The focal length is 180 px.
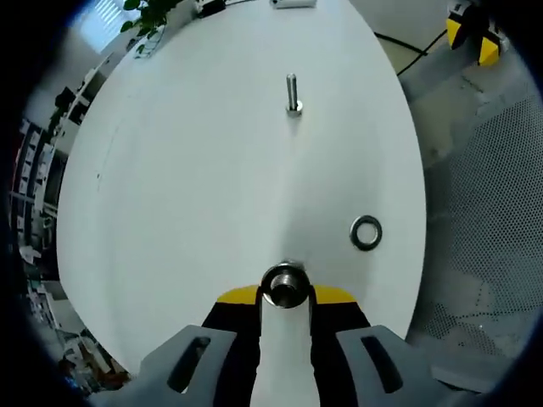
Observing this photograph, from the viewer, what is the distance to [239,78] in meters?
0.223

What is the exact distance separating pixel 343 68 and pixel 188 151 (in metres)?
0.262

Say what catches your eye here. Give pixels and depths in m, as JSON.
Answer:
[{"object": "spare washer", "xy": [366, 232], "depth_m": 0.169}, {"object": "table", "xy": [212, 170], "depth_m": 0.199}]

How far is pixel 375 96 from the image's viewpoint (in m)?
0.194

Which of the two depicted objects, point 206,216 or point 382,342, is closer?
point 382,342

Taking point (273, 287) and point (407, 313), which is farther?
point (407, 313)

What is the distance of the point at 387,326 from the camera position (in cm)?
14.8

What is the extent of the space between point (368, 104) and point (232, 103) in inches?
7.31

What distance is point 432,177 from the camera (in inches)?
6.87

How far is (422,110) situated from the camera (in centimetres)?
18.4

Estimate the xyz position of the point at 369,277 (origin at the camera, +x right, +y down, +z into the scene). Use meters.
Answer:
(0.091, 0.074, 0.161)

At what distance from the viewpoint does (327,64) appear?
21.2 centimetres

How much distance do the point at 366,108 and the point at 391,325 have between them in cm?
27.2

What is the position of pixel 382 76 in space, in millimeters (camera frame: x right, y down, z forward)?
(162, -210, 200)

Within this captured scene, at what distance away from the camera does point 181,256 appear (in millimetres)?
186

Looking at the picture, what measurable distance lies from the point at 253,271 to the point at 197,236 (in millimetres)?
76

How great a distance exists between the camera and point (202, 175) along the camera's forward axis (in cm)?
19.9
